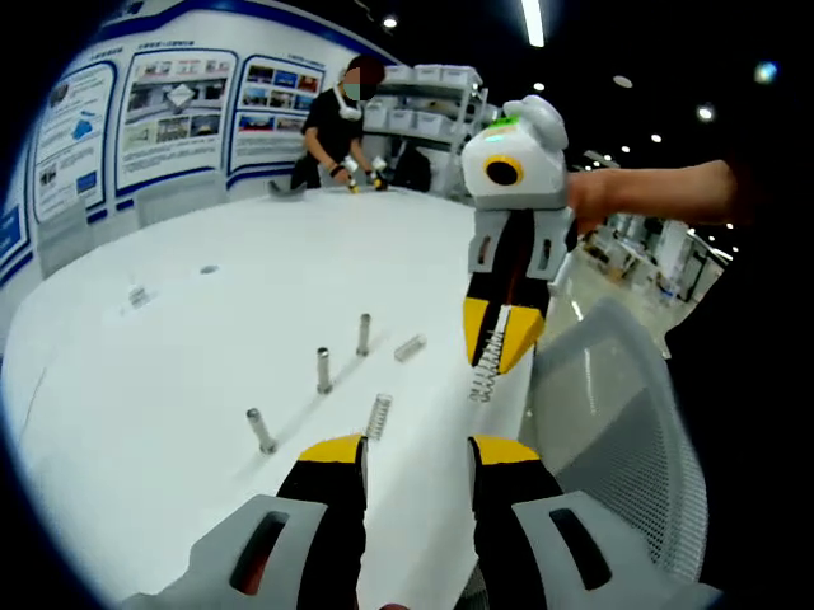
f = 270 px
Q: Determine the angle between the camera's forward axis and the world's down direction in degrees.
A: 59
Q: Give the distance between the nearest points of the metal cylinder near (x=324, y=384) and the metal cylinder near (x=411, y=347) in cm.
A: 10
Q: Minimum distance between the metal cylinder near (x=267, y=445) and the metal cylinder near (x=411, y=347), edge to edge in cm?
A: 19
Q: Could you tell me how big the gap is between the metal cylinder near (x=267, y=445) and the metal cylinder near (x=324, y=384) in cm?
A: 8
